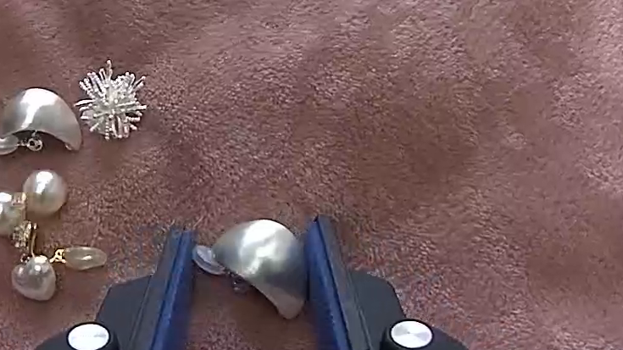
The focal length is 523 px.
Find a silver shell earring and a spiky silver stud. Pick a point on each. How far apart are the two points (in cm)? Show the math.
Silver shell earring: pixel (265, 254), depth ≈ 11.0 cm
Spiky silver stud: pixel (111, 100), depth ≈ 14.2 cm
Offset across the image ≈ 5.4 cm
Depth offset = 14.2 − 11.0 = 3.2 cm
Straight-line distance = √(offset across the image² + depth offset²) = √(5.4² + 3.2²) = 6.3 cm
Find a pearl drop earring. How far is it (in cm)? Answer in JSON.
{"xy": [35, 275], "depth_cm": 11.5}
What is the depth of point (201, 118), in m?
0.135
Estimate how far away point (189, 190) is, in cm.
12.6
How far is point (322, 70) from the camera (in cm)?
13.6
